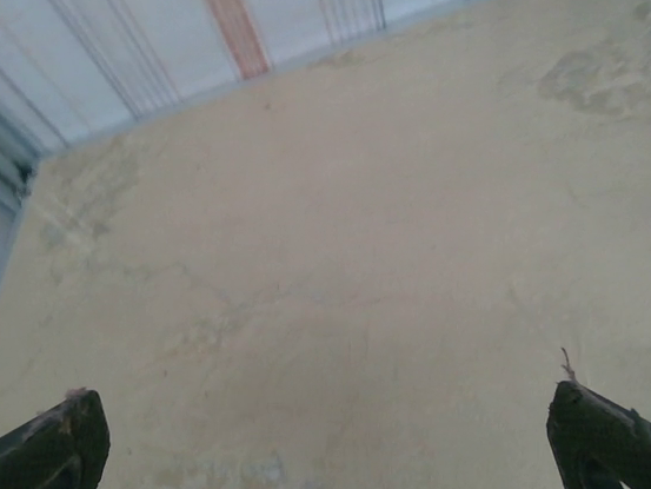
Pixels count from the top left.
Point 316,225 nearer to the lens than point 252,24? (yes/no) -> yes
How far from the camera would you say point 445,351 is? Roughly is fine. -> 24 cm
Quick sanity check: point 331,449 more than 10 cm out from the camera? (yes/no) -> yes
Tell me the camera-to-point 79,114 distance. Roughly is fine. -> 49 cm
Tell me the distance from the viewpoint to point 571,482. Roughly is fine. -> 9 cm
